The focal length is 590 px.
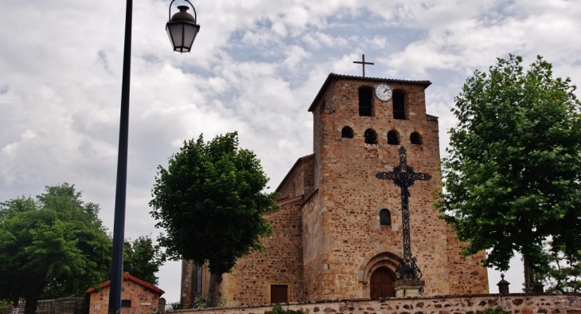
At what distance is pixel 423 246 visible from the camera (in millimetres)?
28703

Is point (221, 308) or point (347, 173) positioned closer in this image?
point (221, 308)

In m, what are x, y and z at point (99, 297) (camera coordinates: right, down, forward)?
(-9.34, 6.86, 28.91)

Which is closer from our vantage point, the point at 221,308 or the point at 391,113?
the point at 221,308

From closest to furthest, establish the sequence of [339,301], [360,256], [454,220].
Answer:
[339,301] → [454,220] → [360,256]

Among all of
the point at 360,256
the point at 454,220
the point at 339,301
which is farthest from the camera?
the point at 360,256

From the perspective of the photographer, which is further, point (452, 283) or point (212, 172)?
point (452, 283)

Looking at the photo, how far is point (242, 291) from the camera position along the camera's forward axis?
29.9 m

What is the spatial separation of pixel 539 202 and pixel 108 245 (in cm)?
2274

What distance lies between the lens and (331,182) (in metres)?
28.6

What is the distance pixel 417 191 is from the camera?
29.4 metres

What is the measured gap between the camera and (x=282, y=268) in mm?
30875

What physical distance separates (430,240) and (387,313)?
1174 centimetres

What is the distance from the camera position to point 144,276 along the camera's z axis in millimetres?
43781

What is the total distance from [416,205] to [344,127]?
5232mm

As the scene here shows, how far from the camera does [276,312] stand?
1734cm

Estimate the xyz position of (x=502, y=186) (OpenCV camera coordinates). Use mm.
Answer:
(7062, 994, 19719)

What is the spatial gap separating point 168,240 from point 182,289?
1963 centimetres

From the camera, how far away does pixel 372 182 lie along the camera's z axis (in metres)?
29.1

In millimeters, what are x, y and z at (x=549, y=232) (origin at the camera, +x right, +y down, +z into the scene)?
(8605, 2498, 19672)

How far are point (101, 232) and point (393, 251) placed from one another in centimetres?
1690

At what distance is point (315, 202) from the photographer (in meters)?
29.6

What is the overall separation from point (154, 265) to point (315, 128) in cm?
1989
